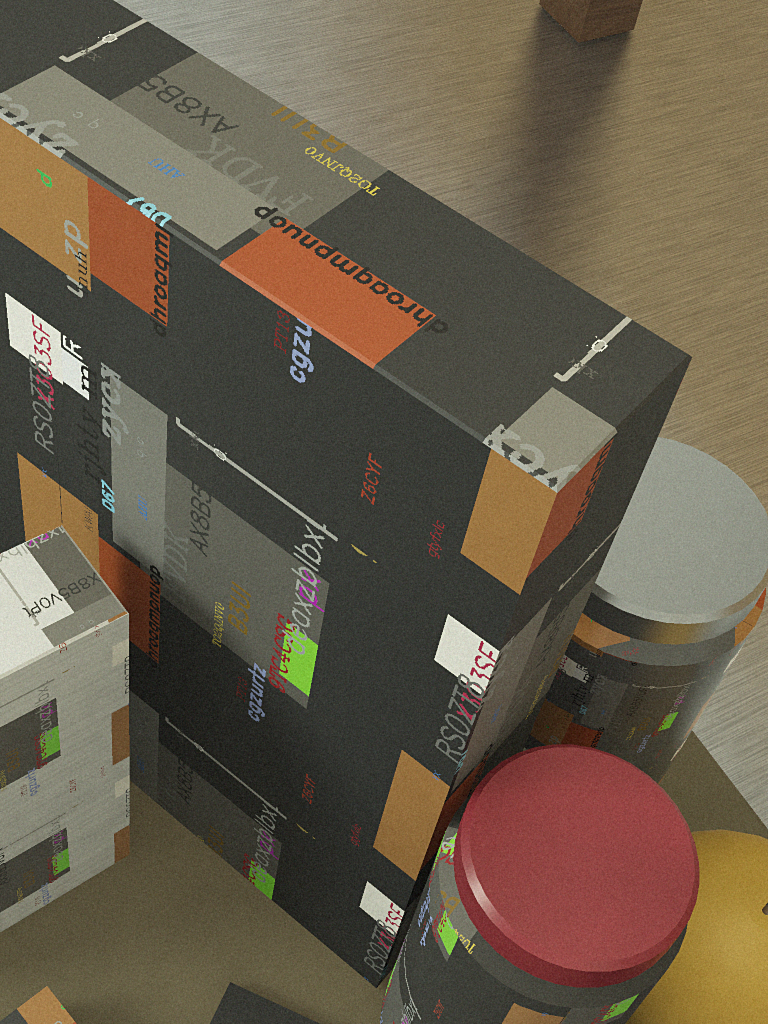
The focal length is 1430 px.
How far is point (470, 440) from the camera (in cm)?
29.0
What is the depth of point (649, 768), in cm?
49.0
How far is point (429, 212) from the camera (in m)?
0.33
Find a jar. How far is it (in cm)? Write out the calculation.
Pixel: (549, 897)
Endpoints: (433, 864), (675, 956)
Size in pixels = sqrt((675 - 433)^2 + (956 - 864)^2) = 259 px
True size ≈ 6.9 cm
Distance from the camera = focal length * true size / size in pixels = 1430 * 6.9 / 259 = 38.1 cm
